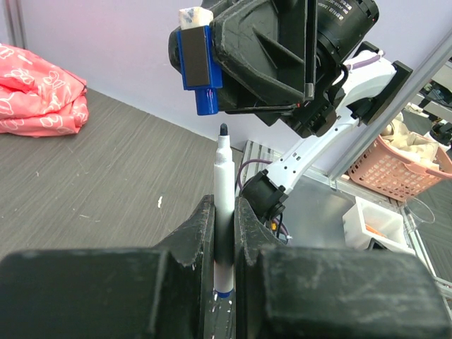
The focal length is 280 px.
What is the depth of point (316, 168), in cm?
87.4
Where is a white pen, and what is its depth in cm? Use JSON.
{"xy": [223, 167], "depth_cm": 11.6}
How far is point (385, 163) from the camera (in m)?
0.820
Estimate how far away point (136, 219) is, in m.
0.553
